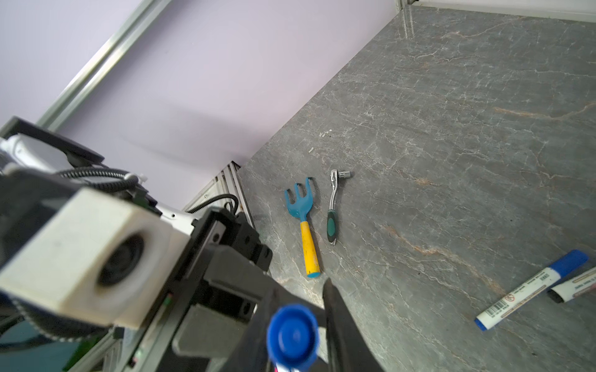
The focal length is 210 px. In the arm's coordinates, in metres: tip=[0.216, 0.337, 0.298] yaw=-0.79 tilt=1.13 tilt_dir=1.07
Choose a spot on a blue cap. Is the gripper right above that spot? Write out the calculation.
Blue cap: at (292, 331)
Going straight down, the gripper lands at: (401, 317)
Offset right in the picture ≈ 0.014 m, after correcting for the viewing angle (in raw pixels, the point is left of the landing spot)
Offset up in the picture ≈ -0.011 m
Picture right, in the arm's axes = (cos(yaw), sin(yaw)) = (cos(-0.79), sin(-0.79)) = (0.704, -0.710)
Picture up, in the arm's axes = (-sin(yaw), cos(yaw)) = (0.710, 0.704)
Move = offset right × picture right + offset up × picture up = 0.014 × (0.704, -0.710) + (-0.011) × (0.710, 0.704) = (0.002, -0.018) m
Target = tip + move = (0.216, 0.337) + (0.002, -0.018) = (0.218, 0.319) m
Length of the move = √(0.002² + (-0.018)²) = 0.018 m
Lined up (within 0.02 m)? 0.018 < 0.02, so yes
